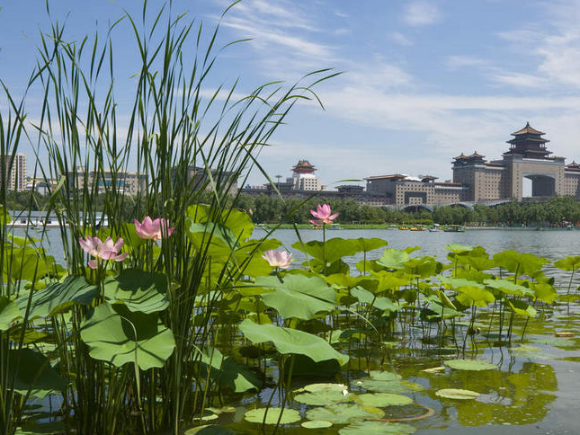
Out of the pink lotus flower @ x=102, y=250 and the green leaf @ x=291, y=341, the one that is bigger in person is the green leaf.
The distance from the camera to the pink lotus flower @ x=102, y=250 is 310 centimetres.
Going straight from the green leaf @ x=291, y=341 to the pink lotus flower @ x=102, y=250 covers 93 centimetres.
